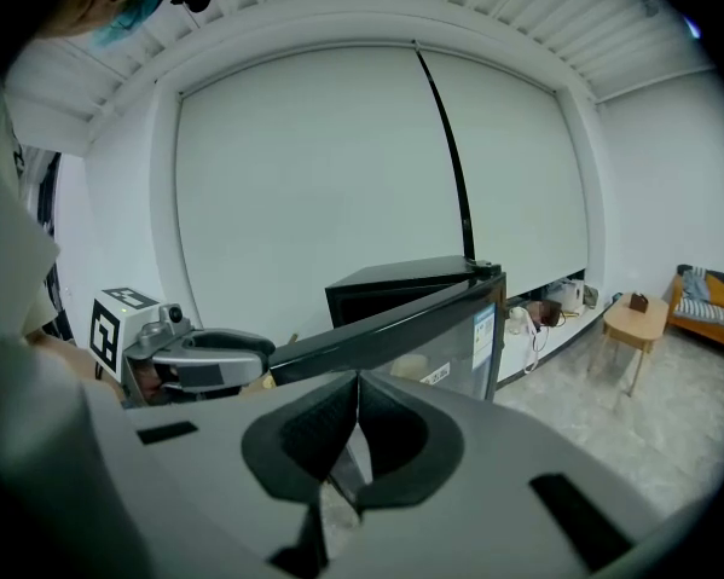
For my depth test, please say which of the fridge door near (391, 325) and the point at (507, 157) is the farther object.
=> The point at (507, 157)
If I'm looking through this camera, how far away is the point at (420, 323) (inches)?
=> Around 7.3 inches
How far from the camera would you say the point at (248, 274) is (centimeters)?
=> Around 93.1 centimeters
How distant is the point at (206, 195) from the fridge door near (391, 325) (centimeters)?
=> Around 127.3 centimeters
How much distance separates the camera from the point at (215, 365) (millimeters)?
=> Around 117 millimeters
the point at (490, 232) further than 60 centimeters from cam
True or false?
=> True
